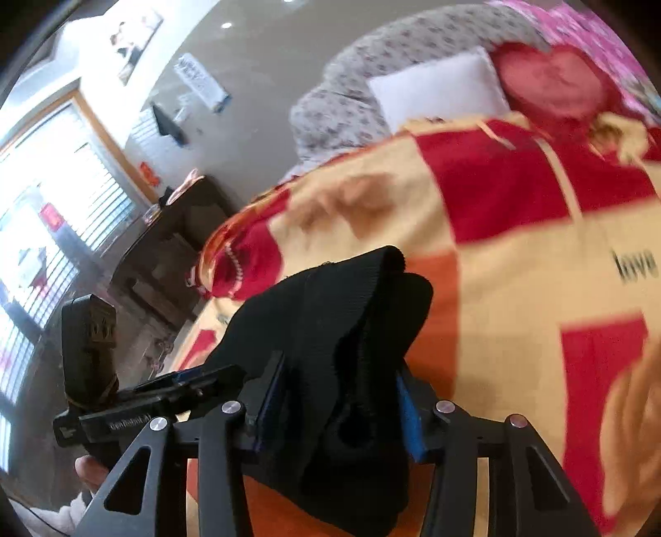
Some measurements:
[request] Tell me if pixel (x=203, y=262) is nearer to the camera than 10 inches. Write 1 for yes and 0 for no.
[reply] 0
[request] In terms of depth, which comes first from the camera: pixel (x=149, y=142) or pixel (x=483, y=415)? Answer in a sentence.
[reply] Between pixel (x=149, y=142) and pixel (x=483, y=415), the one more in the foreground is pixel (x=483, y=415).
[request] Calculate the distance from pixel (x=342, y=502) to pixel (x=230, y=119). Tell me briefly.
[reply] The estimated distance from pixel (x=230, y=119) to pixel (x=342, y=502) is 66.2 inches.
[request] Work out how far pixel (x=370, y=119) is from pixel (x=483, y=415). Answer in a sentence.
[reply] A straight line from pixel (x=370, y=119) to pixel (x=483, y=415) would be 34.2 inches long.
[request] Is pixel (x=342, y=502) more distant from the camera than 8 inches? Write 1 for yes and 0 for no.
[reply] 0
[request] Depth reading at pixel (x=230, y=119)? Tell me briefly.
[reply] The range from the camera to pixel (x=230, y=119) is 46.3 inches.
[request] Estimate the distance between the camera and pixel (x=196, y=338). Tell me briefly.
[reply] The depth at pixel (x=196, y=338) is 16.4 inches.
